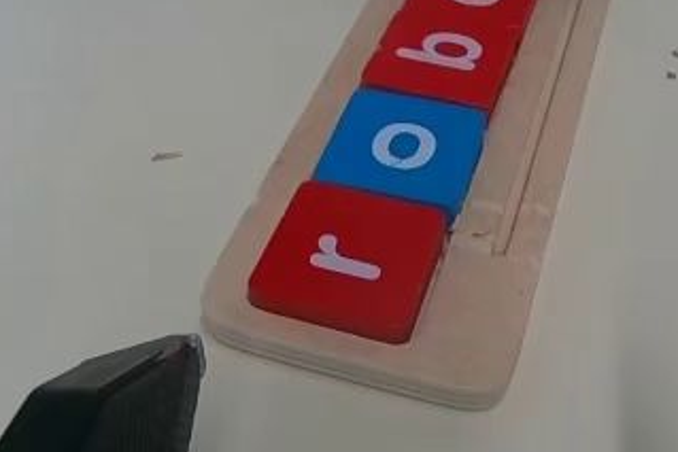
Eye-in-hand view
For the log: distance between the blue block at (400, 145) and the red square tile at (347, 262)? [m] -> 0.035m
Tell me the width of the blue block at (400, 145) in the real world. [m] -> 0.032m
need width of the red square tile at (347, 262)
[m] -> 0.032m
